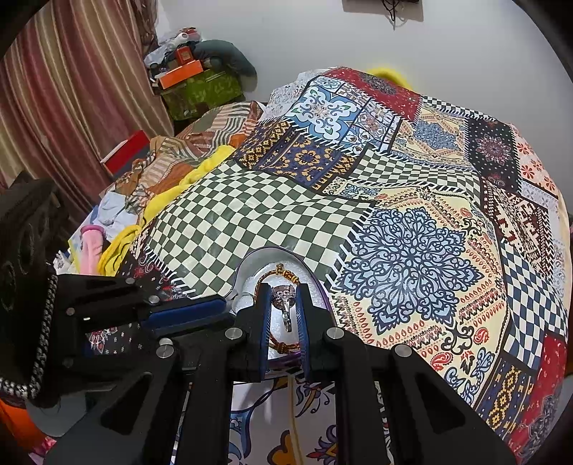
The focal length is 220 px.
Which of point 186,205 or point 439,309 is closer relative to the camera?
point 439,309

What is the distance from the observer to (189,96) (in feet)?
3.723

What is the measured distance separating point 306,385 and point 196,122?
1133 mm

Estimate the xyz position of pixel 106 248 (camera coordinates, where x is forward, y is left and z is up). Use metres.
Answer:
(0.510, 0.512, -0.034)

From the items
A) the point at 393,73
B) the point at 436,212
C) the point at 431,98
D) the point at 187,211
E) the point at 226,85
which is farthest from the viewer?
the point at 226,85

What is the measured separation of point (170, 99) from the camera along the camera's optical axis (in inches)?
48.33

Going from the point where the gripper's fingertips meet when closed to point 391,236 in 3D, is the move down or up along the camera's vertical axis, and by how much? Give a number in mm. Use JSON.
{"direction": "up", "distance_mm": 36}

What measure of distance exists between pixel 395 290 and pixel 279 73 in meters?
1.535

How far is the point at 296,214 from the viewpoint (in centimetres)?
24.2

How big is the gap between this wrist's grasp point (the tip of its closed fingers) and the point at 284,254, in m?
0.059

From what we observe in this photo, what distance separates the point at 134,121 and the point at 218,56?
0.791 metres

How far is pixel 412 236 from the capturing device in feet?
0.606

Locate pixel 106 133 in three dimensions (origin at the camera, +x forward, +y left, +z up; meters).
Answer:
(1.115, 1.263, 0.758)

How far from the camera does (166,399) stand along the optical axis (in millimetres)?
48

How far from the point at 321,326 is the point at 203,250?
19.2 centimetres

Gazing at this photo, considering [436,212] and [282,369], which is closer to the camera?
[282,369]

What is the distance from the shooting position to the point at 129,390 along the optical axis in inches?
1.75

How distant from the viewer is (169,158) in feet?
2.344

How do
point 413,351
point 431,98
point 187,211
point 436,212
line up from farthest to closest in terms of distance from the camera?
point 431,98
point 187,211
point 436,212
point 413,351

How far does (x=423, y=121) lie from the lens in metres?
0.395

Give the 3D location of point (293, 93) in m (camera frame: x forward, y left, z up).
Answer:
(0.416, -0.032, 0.319)

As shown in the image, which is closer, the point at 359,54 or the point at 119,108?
the point at 359,54

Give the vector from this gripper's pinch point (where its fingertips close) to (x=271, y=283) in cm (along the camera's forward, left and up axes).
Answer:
(5.0, 0.7, -0.2)

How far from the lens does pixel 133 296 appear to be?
11.7 cm

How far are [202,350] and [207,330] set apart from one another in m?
0.052

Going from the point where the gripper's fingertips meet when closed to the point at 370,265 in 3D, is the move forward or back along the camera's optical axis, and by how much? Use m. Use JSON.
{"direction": "forward", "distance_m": 0.050}

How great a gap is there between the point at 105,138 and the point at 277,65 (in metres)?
1.324
